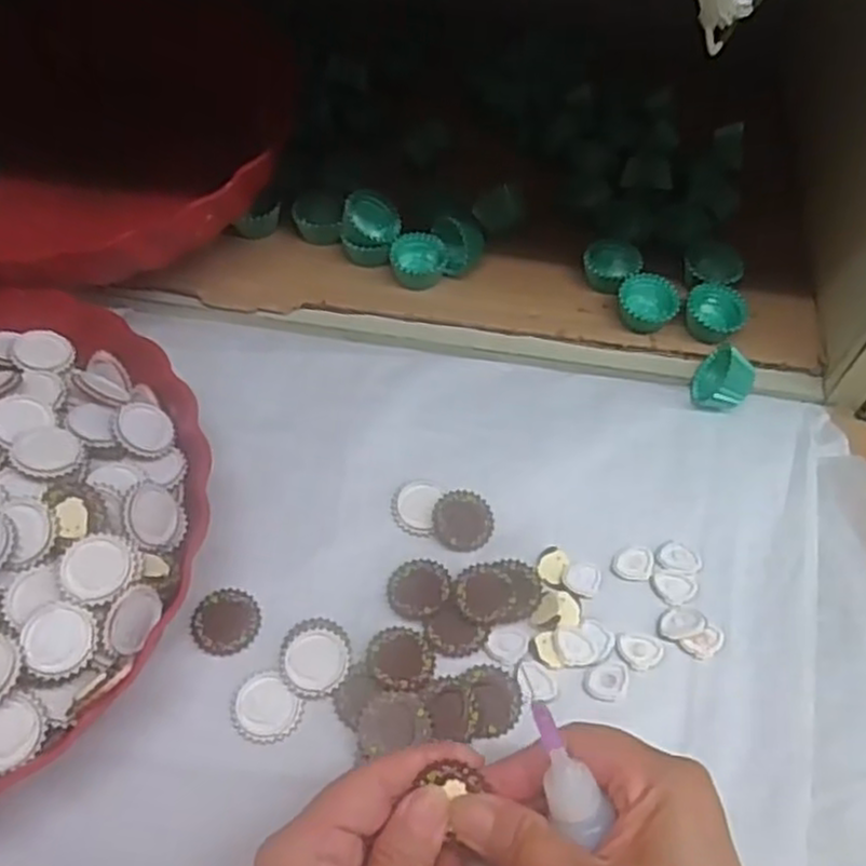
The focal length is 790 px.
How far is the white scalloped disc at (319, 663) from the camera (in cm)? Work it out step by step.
Edges: (315, 618), (315, 698)
Real span ≈ 3.4 cm
Span in the image = 698 - 618 = 80 px
Distance = focal length × real span / span in the image = 790 × 3.4 / 80 = 33.6 cm
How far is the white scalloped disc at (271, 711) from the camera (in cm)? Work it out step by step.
Edges: (231, 707), (303, 707)
Real span ≈ 2.9 cm
Span in the image = 303 - 231 = 72 px
Distance = focal length × real span / span in the image = 790 × 2.9 / 72 = 31.8 cm
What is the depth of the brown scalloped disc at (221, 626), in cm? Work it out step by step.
Edges: (190, 623), (260, 623)
Real span ≈ 3.0 cm
Span in the image = 260 - 190 = 70 px
Distance = focal length × real span / span in the image = 790 × 3.0 / 70 = 33.9 cm
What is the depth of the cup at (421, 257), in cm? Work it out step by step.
Edges: (389, 259), (447, 259)
Real span ≈ 3.3 cm
Span in the image = 447 - 389 = 58 px
Distance = focal length × real span / span in the image = 790 × 3.3 / 58 = 44.9 cm
